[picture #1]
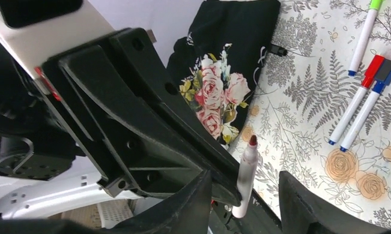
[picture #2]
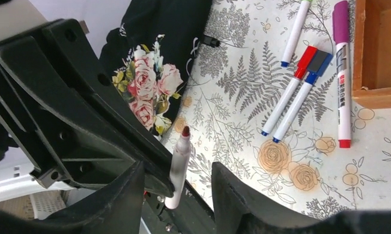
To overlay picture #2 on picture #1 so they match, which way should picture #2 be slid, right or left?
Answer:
Right
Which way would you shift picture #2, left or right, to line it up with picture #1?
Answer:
Right
